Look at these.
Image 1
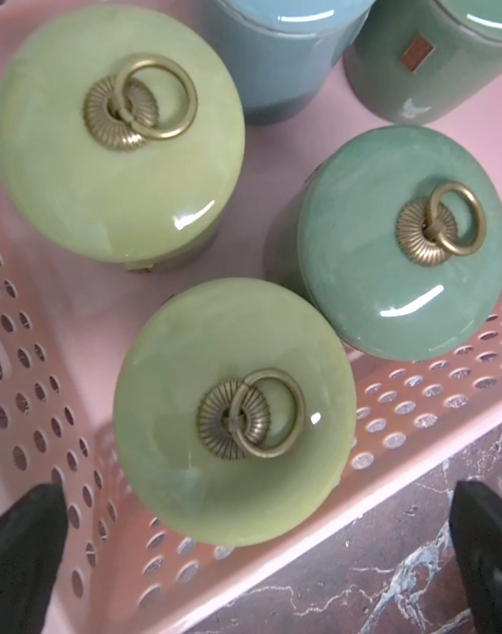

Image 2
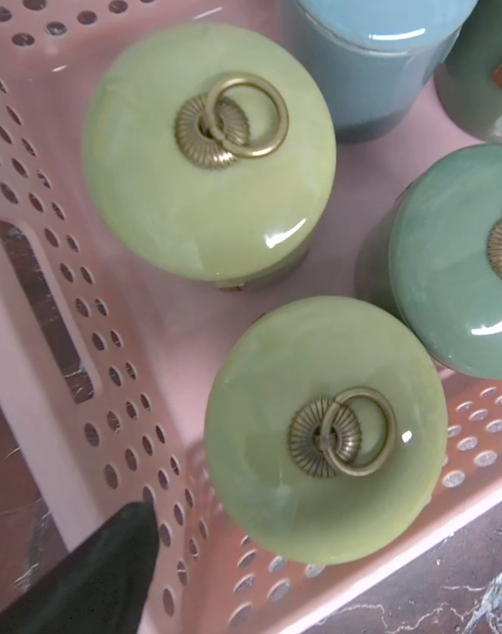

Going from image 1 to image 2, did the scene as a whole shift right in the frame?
Yes
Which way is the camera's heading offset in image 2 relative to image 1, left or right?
Left
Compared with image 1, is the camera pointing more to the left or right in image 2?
Left
